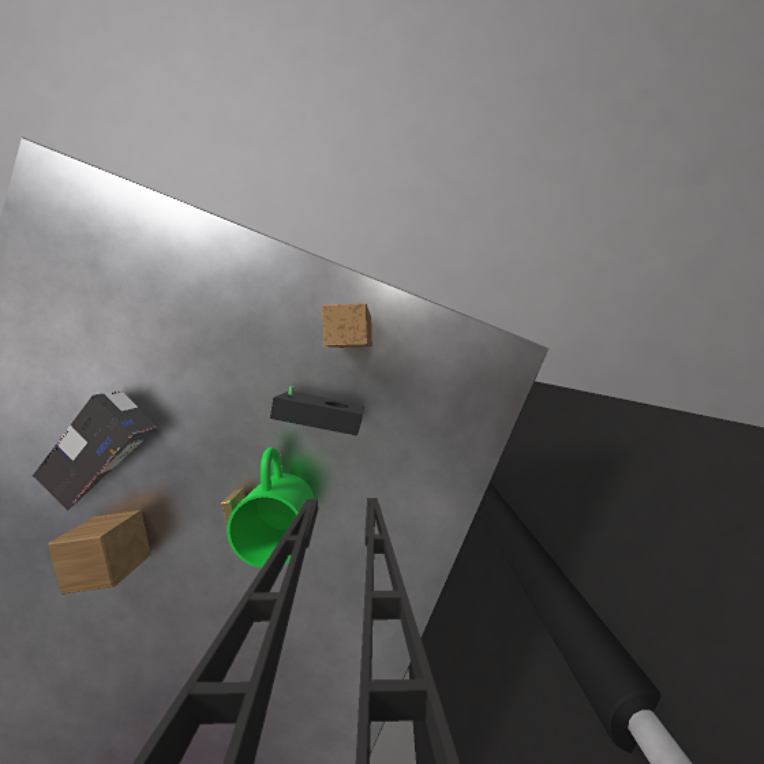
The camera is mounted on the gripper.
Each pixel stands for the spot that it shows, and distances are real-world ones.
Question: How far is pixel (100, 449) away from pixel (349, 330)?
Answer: 32.5 cm

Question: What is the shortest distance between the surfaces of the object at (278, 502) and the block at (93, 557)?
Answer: 13.6 cm

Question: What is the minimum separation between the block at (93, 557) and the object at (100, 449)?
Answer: 2.7 cm

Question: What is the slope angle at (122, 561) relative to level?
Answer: 90°

